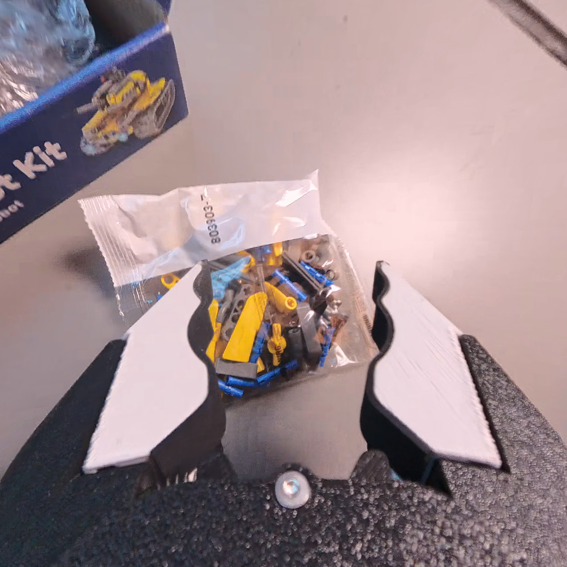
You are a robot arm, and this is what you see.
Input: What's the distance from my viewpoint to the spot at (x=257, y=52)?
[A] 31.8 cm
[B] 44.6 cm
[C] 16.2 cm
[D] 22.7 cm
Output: [D] 22.7 cm
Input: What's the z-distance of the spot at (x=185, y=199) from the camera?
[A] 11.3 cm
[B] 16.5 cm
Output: [B] 16.5 cm
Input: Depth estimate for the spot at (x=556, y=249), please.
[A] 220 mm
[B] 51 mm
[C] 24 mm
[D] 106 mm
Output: [A] 220 mm
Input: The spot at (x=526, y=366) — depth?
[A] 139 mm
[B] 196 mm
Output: [B] 196 mm
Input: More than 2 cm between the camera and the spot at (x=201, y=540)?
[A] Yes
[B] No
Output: [A] Yes
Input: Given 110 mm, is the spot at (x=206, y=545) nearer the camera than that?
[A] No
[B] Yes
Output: [B] Yes
